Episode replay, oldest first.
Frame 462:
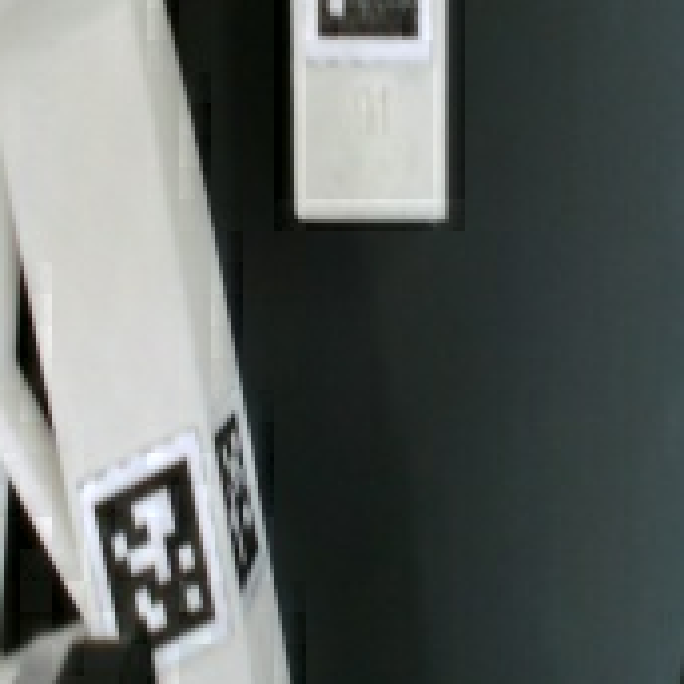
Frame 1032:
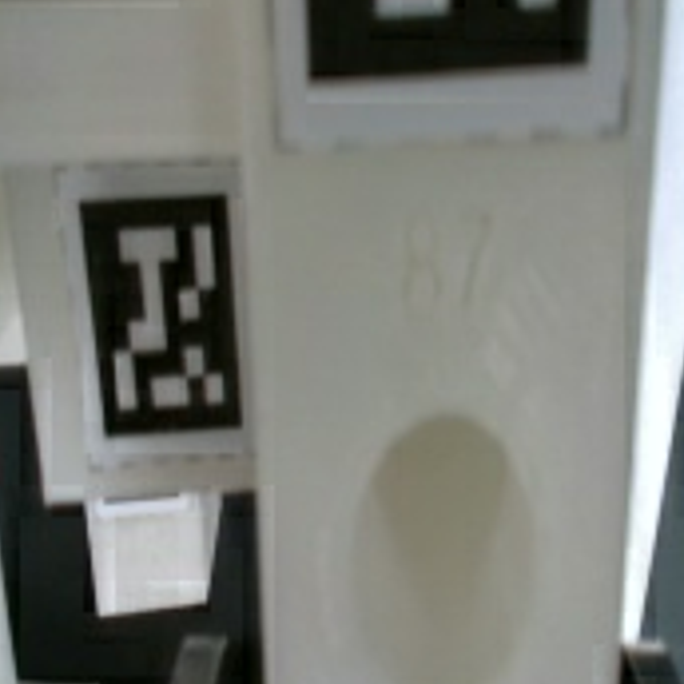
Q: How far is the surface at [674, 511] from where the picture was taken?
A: 208 mm
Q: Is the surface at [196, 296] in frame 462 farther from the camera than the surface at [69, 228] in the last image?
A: Yes
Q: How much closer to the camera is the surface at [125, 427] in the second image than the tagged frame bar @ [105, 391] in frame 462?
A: 40 mm
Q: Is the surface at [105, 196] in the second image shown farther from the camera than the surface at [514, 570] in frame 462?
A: No
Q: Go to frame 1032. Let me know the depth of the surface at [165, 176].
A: 85 mm
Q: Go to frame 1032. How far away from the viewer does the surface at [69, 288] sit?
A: 89 mm
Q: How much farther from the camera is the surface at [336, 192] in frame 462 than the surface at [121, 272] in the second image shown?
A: 40 mm
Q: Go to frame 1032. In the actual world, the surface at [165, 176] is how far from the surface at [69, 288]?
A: 17 mm
